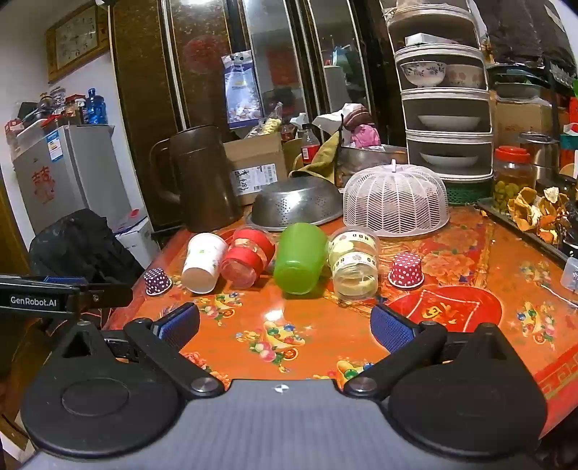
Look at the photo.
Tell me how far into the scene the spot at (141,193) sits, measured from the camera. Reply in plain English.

Somewhere near 1215mm.

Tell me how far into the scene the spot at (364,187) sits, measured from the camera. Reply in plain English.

Somewhere near 460mm.

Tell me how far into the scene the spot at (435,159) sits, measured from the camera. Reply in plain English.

Somewhere near 553mm.

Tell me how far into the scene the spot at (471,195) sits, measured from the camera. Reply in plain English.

Somewhere near 494mm.

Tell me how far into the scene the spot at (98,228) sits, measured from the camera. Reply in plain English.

Somewhere near 968mm.

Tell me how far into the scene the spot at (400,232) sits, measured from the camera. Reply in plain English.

Somewhere near 424mm.

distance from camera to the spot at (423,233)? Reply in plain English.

About 417mm.

